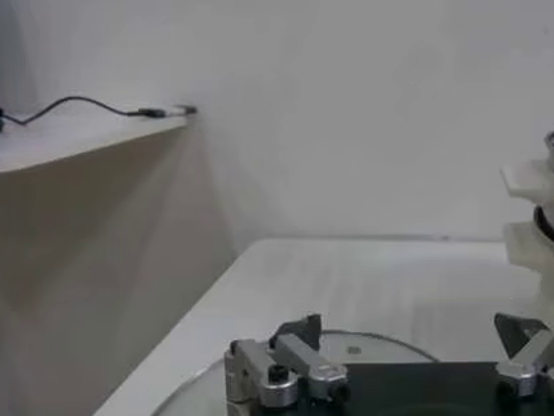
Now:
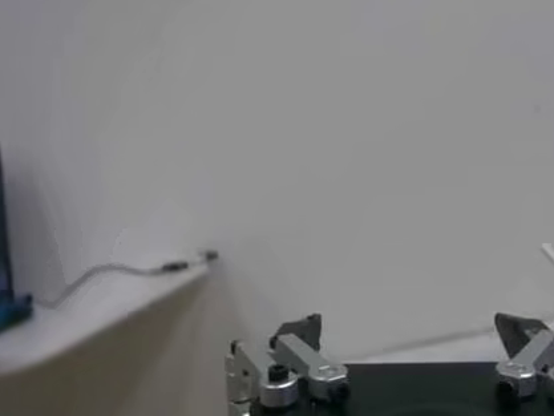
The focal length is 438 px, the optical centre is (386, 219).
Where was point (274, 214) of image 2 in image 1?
[259, 81]
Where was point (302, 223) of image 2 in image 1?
[286, 96]
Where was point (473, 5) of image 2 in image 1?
out of view
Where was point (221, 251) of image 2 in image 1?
[199, 107]
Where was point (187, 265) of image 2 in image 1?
[165, 113]
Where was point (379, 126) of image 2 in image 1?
[382, 12]
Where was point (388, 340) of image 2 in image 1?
[348, 227]
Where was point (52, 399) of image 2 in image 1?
[20, 215]
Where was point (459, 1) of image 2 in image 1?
out of view
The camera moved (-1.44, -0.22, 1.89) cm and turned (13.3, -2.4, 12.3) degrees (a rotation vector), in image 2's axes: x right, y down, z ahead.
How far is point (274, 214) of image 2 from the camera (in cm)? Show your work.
Match in image 1: (259, 81)
Lens distortion: small
With the camera's turn undone = (259, 81) rotated by (-13.3, 2.4, -12.3) degrees = (268, 214)
Parallax in x = 268 - 274 = -6 px, too small to triangulate
Depth by eye ≈ 68.8 cm
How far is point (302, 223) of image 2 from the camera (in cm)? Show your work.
Match in image 1: (286, 96)
Lens distortion: small
With the camera's turn undone = (286, 96) rotated by (-13.3, 2.4, -12.3) degrees = (296, 222)
Parallax in x = 296 - 302 = -6 px, too small to triangulate
Depth by eye ≈ 68.7 cm
